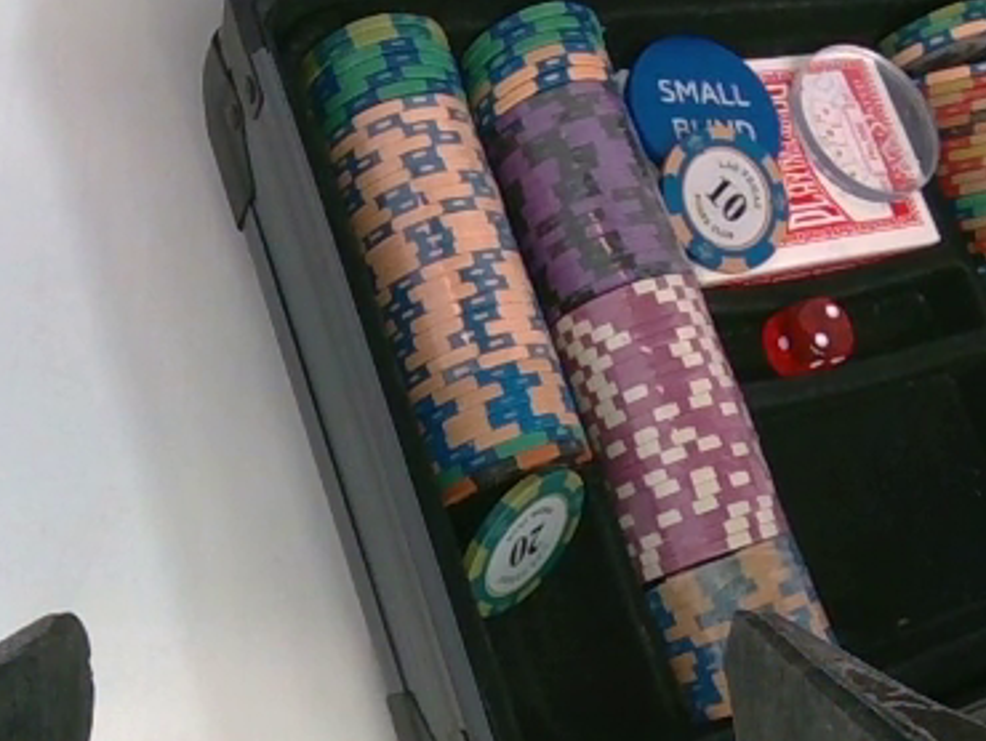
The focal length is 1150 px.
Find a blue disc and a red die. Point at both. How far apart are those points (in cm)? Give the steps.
Blue disc: at (694, 86), depth ≈ 31.6 cm
Red die: at (811, 331), depth ≈ 31.4 cm
Gap across the image ≈ 7.5 cm
Depth gap = 31.6 − 31.4 = 0.2 cm
Distance = √(gap across the image² + depth gap²) = √(7.5² + 0.2²) = 7.5 cm
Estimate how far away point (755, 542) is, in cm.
26.1
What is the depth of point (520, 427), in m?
0.253
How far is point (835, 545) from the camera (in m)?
0.316
